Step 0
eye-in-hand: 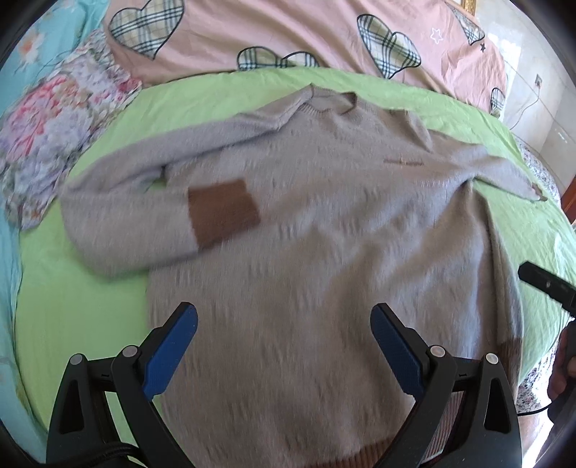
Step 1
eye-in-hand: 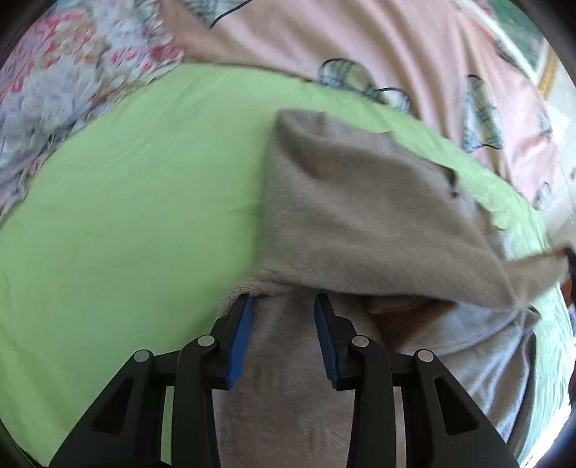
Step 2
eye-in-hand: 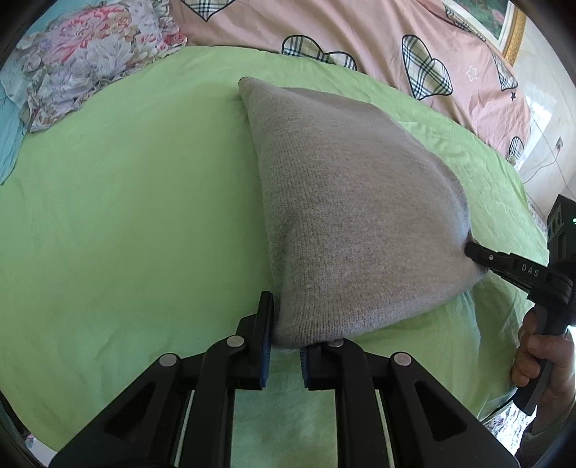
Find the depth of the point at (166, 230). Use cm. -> 13.1
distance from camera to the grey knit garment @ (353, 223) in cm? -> 10.5
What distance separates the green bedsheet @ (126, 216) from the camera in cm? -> 13.0
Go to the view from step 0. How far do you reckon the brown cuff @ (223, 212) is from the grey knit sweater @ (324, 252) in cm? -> 9.6
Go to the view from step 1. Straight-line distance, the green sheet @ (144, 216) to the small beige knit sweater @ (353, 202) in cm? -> 15.2
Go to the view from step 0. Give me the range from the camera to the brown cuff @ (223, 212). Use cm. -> 19.4
